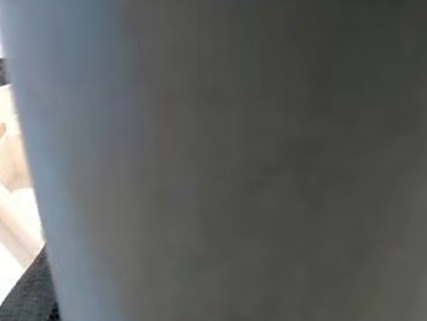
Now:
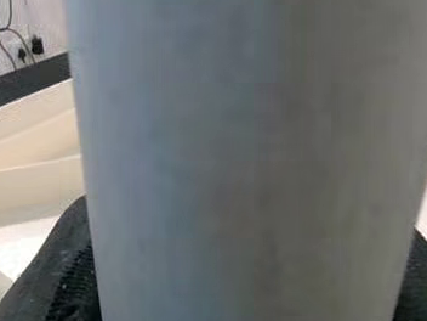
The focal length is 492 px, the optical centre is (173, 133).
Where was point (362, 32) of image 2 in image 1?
out of view
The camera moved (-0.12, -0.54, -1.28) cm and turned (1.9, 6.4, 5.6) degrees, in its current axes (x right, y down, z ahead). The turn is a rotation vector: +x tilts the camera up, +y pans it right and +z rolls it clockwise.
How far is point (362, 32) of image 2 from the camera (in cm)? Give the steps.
In image 1: out of view, so can't triangulate
Depth ≈ 5.0 cm
